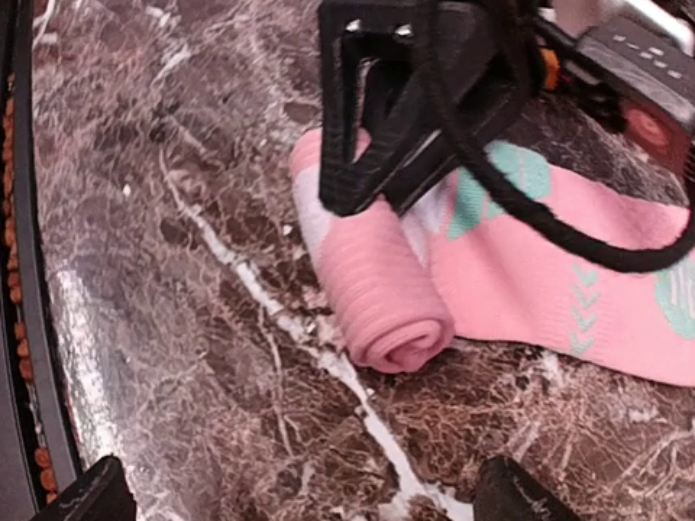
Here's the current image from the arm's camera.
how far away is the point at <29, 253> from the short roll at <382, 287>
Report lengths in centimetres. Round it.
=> 14 centimetres
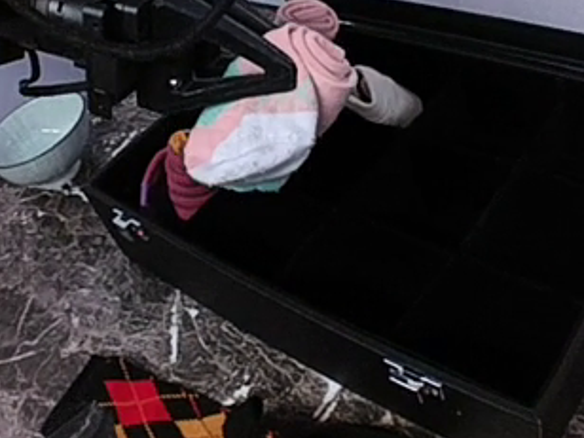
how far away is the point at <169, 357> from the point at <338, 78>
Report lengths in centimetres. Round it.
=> 22 centimetres
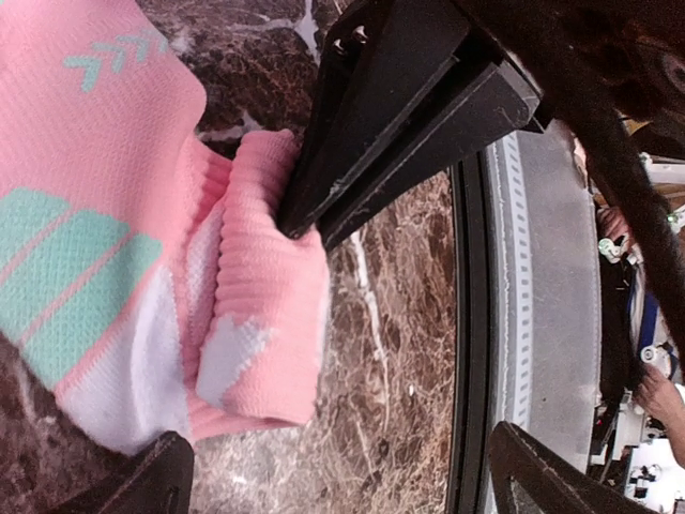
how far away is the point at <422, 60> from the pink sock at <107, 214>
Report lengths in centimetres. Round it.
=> 9 centimetres
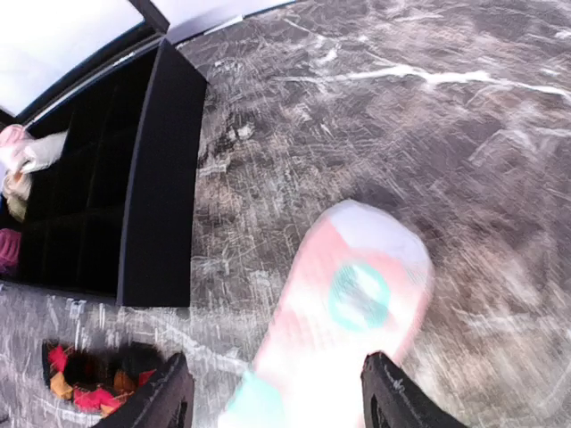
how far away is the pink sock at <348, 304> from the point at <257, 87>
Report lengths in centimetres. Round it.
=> 22 centimetres
